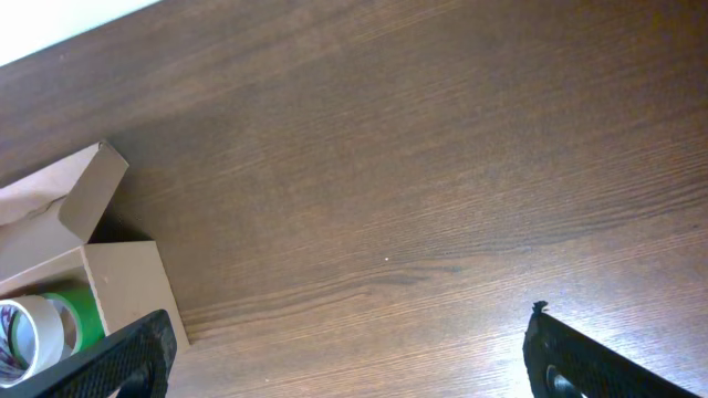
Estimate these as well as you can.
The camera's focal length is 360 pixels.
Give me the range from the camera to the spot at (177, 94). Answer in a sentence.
Judging by eye, the spot at (177, 94) is 444 millimeters from the camera.
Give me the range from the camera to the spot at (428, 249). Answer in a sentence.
Judging by eye, the spot at (428, 249) is 384 millimeters from the camera.
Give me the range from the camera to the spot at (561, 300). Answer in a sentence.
Judging by eye, the spot at (561, 300) is 360 millimeters from the camera.
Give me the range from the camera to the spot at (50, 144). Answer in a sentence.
Judging by eye, the spot at (50, 144) is 467 millimeters from the camera.
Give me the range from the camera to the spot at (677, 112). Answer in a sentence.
Judging by eye, the spot at (677, 112) is 359 millimeters from the camera.
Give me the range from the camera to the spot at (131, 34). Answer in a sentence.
Judging by eye, the spot at (131, 34) is 462 millimeters from the camera.
